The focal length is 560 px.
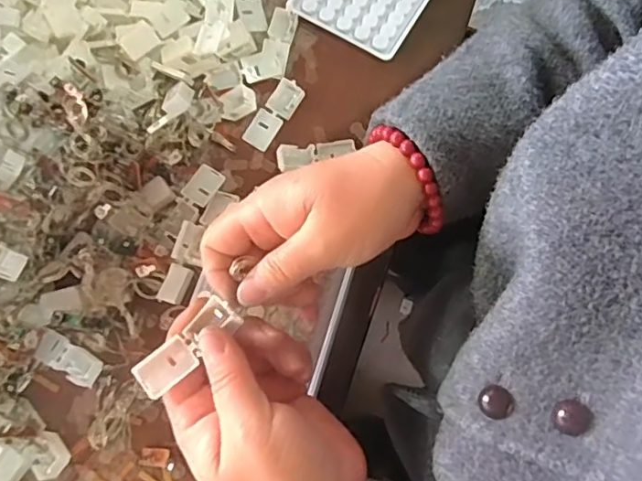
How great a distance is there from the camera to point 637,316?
216 millimetres

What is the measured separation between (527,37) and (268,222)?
169mm

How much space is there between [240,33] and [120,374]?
0.253 meters

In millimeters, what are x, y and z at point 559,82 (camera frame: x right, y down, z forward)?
(127, -84, 283)

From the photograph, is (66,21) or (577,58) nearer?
(577,58)

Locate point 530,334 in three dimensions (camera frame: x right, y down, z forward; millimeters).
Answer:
(89, 40, 231)

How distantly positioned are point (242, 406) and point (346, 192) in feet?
0.355

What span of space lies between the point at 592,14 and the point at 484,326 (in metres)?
0.187

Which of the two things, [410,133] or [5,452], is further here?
[5,452]

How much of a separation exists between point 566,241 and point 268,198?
0.141m

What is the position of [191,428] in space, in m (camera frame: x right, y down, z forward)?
(-0.060, 0.088, 0.276)

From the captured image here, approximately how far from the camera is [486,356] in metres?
0.249

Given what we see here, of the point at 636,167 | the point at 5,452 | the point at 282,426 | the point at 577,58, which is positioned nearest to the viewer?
the point at 636,167

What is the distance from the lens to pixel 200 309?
0.300 metres

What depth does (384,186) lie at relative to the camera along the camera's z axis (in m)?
0.269

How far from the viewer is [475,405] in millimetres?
251

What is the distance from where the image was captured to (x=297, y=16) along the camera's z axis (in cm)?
42.9

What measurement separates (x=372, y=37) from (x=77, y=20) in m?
0.209

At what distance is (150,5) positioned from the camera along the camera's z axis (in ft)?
1.378

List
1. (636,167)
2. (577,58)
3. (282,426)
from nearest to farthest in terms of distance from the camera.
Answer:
(636,167) → (282,426) → (577,58)

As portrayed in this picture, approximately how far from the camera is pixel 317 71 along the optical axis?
42.5 centimetres

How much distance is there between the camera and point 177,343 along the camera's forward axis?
0.295 meters
